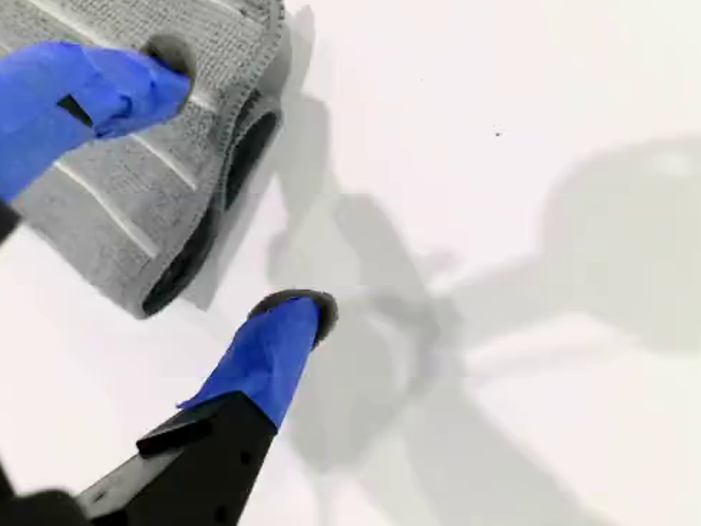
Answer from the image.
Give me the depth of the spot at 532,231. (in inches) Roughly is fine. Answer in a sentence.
The z-distance from the camera to the spot at 532,231 is 7in.
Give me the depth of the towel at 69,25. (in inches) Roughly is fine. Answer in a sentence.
The z-distance from the camera to the towel at 69,25 is 7in.
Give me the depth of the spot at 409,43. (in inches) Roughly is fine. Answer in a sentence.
The z-distance from the camera to the spot at 409,43 is 7in.
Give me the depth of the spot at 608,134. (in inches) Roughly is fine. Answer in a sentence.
The z-distance from the camera to the spot at 608,134 is 6in.
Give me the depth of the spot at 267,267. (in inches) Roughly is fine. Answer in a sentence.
The z-distance from the camera to the spot at 267,267 is 9in.
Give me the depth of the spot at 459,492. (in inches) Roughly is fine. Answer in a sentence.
The z-distance from the camera to the spot at 459,492 is 9in.
